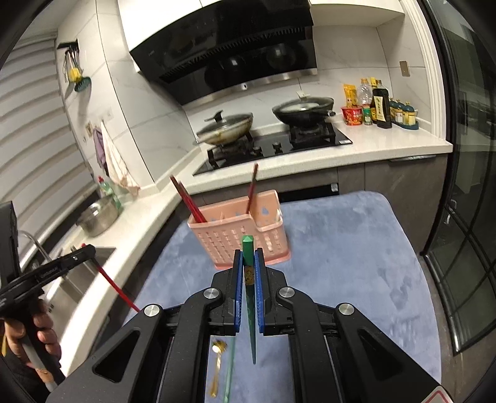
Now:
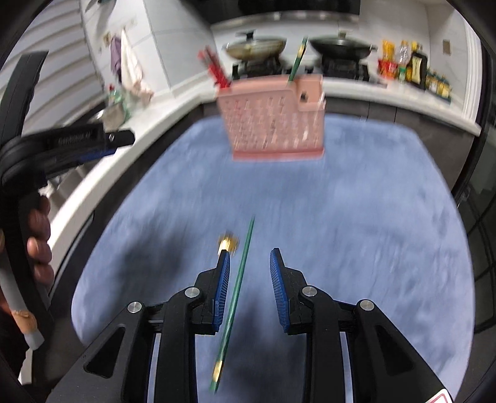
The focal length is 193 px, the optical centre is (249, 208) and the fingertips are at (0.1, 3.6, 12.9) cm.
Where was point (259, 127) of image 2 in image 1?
[230, 248]
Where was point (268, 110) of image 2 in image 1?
[234, 237]
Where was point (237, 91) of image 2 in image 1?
[207, 217]
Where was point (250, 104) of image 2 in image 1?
[218, 234]
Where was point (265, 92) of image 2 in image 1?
[228, 224]
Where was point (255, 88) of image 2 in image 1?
[221, 213]
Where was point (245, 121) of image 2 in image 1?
[217, 245]
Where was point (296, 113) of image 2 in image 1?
[258, 235]
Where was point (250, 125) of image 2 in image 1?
[223, 248]
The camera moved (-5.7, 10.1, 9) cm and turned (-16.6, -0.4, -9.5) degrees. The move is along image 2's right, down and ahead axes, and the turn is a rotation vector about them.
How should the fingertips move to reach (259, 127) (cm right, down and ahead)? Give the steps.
Match in image 1: (230, 248)
Lens distortion: too large to triangulate
Depth by eye ≈ 32.0 cm
Right of the camera ≈ 1.7 cm
Down from the camera ≈ -14.3 cm
Offset = (right, down, depth) − fingertips = (1.7, -14.3, 32.0) − (0.1, 3.6, 12.9) = (1.6, -17.9, 19.1) cm
Between the fingers? no
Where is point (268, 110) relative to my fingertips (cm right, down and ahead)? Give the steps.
Match in image 1: (234, 237)
Lens distortion: too large to triangulate
Depth by eye ≈ 28.9 cm
Right of the camera ≈ 3.1 cm
Down from the camera ≈ -16.2 cm
Offset = (right, down, depth) − fingertips = (3.1, -16.2, 28.9) − (0.1, 3.6, 12.9) = (3.0, -19.8, 16.0) cm
Between the fingers? no
